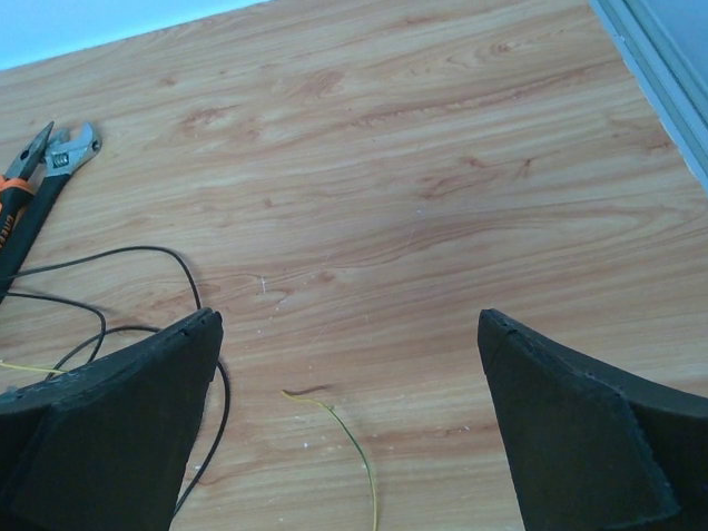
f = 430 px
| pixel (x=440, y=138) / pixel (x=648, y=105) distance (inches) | 6 |
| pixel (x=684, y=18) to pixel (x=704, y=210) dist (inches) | 8 |
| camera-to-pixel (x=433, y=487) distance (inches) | 10 |
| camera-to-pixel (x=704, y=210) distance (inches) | 11 |
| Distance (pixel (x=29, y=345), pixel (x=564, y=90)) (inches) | 18 |
